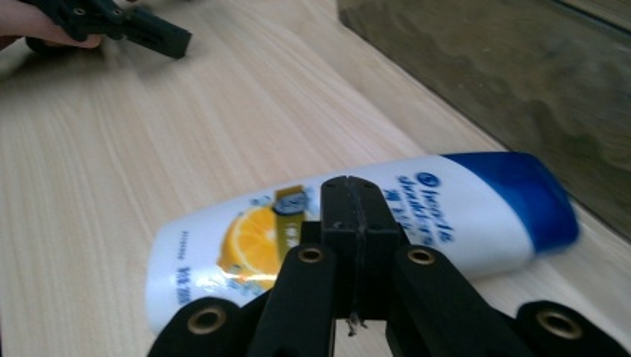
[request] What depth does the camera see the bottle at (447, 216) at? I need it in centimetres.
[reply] 12.3 centimetres
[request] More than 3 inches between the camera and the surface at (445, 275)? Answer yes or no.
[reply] no
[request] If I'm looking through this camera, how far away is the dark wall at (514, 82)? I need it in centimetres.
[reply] 14.2 centimetres
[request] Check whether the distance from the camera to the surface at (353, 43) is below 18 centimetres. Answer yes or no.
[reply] no
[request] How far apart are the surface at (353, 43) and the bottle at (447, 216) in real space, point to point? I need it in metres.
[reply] 0.157 metres
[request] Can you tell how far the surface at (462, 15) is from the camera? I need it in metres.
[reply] 0.146 metres
